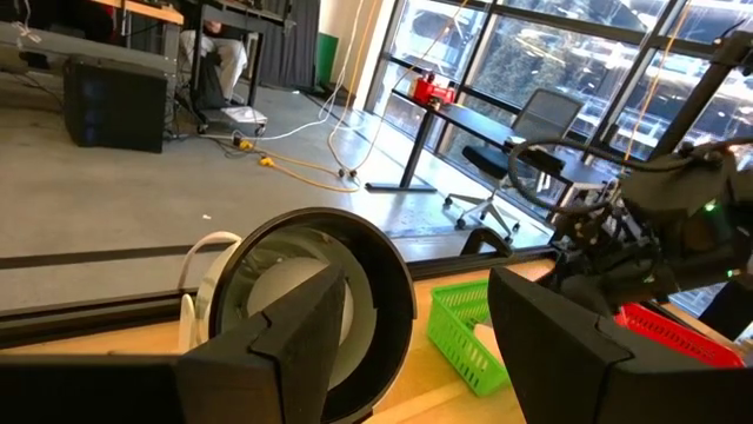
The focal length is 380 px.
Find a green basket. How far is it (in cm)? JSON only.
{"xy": [459, 300], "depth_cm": 45.0}
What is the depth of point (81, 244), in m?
1.527
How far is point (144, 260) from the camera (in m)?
1.557
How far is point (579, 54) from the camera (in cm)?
320.8
